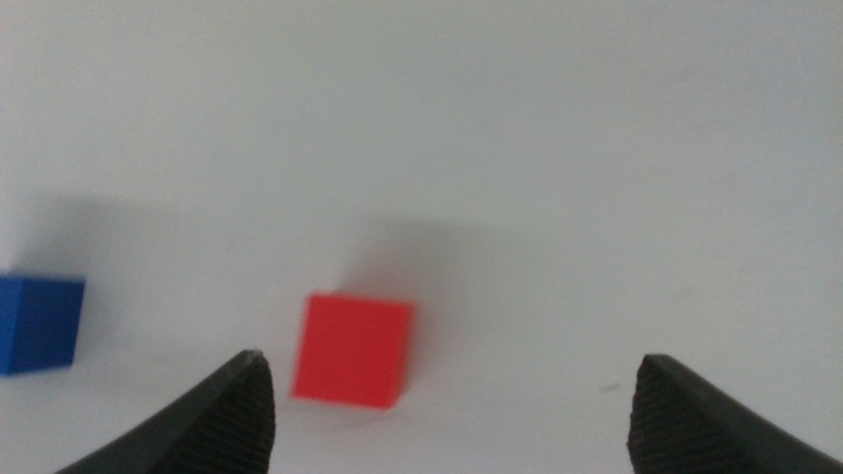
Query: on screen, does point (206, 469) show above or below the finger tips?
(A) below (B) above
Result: A
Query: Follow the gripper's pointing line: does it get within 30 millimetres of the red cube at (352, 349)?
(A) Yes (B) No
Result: B
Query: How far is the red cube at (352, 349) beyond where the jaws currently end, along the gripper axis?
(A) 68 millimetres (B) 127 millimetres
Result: B
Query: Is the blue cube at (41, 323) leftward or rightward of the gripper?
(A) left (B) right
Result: A
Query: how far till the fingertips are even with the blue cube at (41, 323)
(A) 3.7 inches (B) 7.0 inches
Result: B
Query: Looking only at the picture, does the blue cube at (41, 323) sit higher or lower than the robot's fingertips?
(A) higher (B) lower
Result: A
